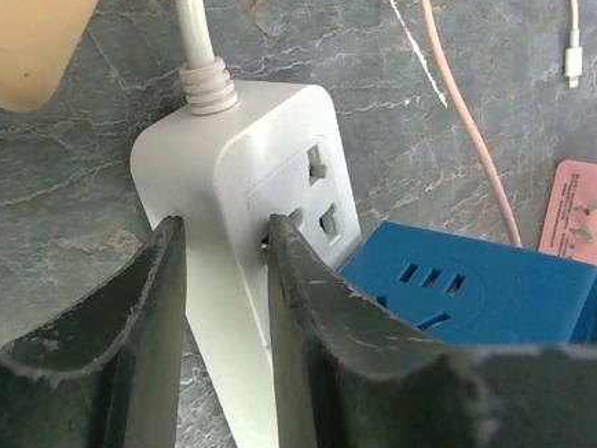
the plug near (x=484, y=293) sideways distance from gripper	Right by 64 mm
